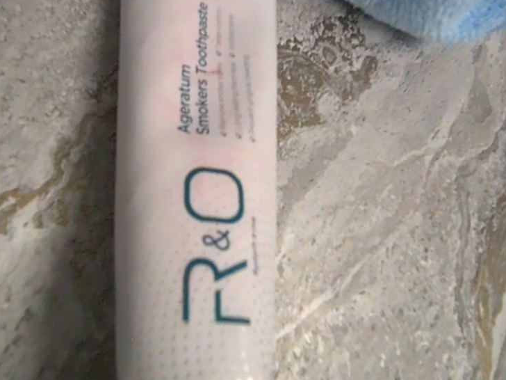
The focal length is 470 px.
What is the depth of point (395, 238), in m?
0.14
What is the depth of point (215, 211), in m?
0.09
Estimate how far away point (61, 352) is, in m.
0.11
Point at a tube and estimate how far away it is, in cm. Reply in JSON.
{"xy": [197, 107], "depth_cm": 10.3}
